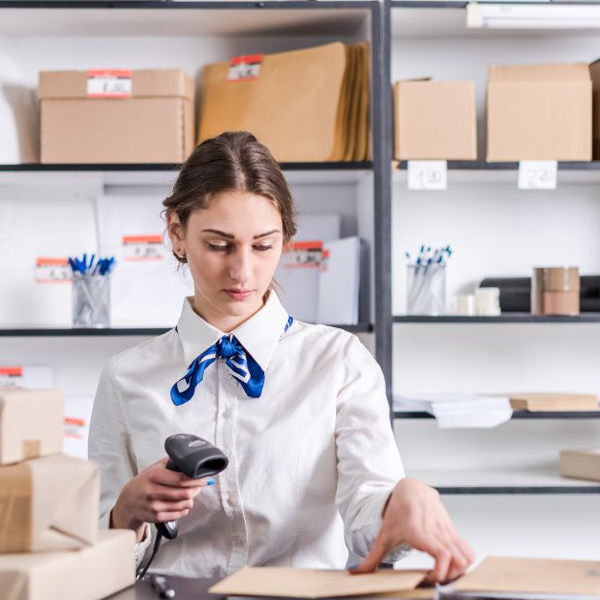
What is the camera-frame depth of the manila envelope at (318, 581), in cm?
108.6
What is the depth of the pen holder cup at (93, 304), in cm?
255.7
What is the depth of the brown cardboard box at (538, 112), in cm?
250.2
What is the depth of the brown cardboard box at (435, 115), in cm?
247.7
